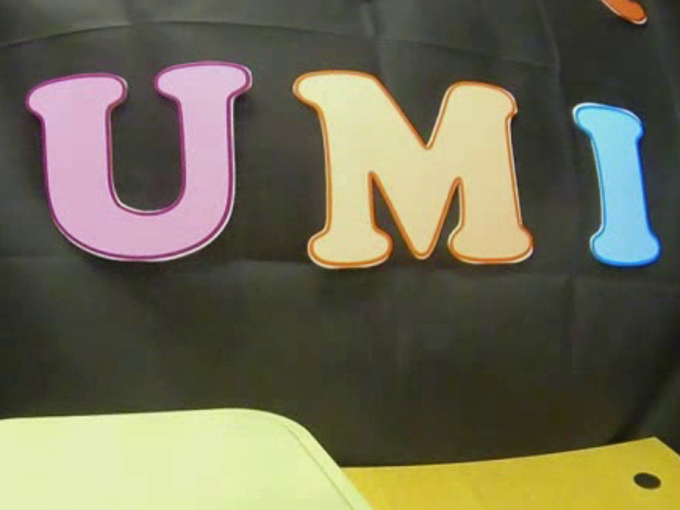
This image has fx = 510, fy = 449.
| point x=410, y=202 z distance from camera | 67.7 cm |
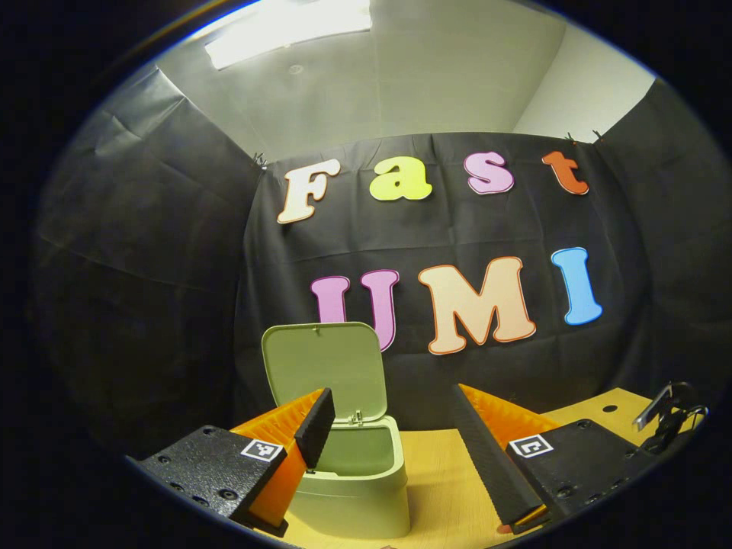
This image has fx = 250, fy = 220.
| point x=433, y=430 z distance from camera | 60.3 cm |
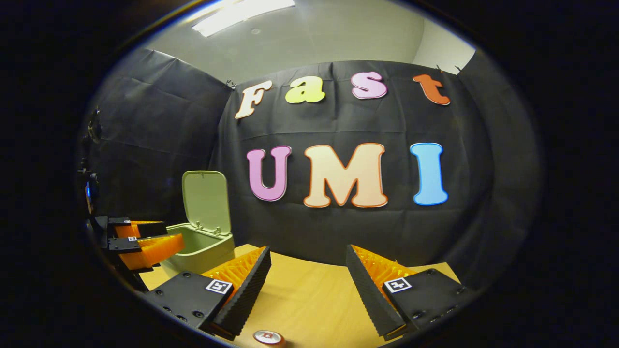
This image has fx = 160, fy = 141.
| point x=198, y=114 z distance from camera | 74.7 cm |
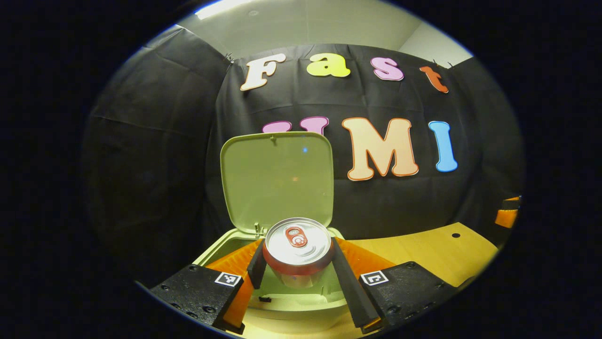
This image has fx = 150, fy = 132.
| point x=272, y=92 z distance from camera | 65.3 cm |
